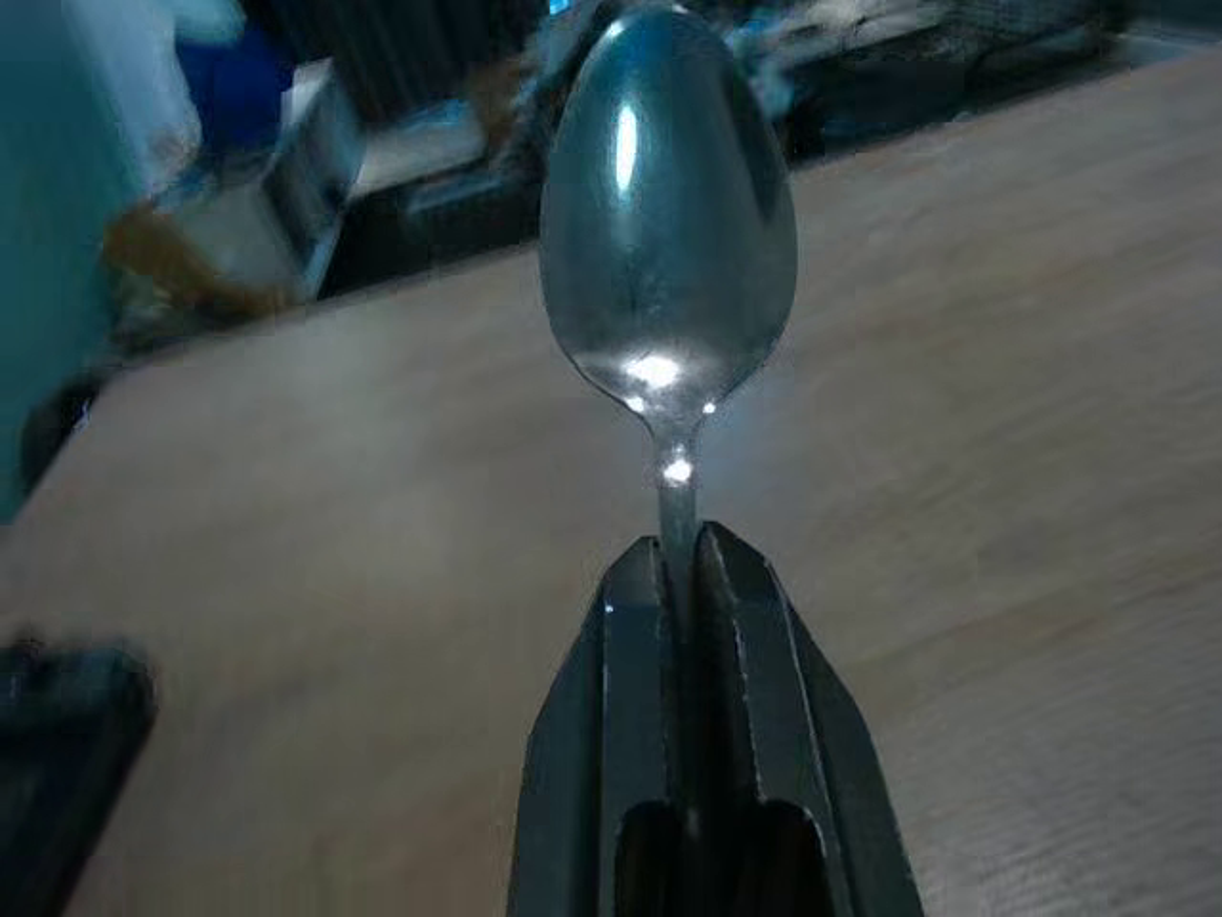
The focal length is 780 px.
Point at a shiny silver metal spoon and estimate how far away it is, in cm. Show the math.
Location: (669, 249)
Edges: (550, 322), (785, 322)
Apparent span = 785 - 550 = 235 px
Actual span ≈ 3.8 cm
Depth = focal length * actual span / apparent span = 780 * 3.8 / 235 = 12.6 cm
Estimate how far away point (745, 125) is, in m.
0.122
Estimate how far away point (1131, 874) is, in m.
0.165
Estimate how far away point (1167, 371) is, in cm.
28.7
